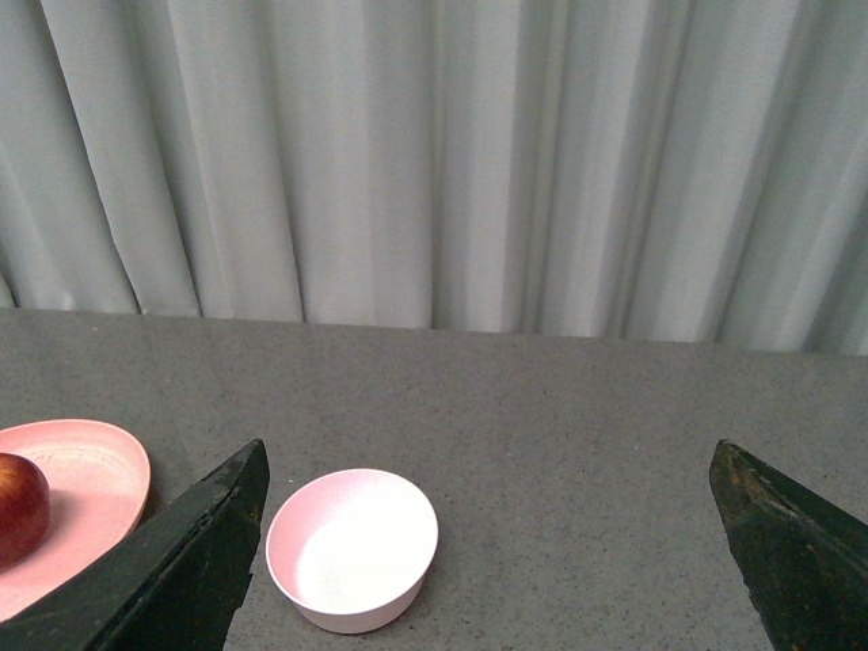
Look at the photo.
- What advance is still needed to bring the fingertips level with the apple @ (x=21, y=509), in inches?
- The apple @ (x=21, y=509): 7.8 inches.
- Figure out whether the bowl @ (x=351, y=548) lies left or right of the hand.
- Should be left.
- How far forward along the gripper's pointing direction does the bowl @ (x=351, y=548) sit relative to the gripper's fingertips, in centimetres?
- I'd say 21.0 centimetres.
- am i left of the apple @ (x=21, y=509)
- no
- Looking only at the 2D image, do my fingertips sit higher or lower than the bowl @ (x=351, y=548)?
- In the 2D image, the fingertips appear higher than the bowl @ (x=351, y=548).
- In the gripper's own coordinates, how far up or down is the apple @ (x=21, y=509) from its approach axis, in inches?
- It's 9.5 inches down.
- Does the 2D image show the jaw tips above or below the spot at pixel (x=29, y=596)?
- In the 2D image, the jaw tips are above the spot at pixel (x=29, y=596).
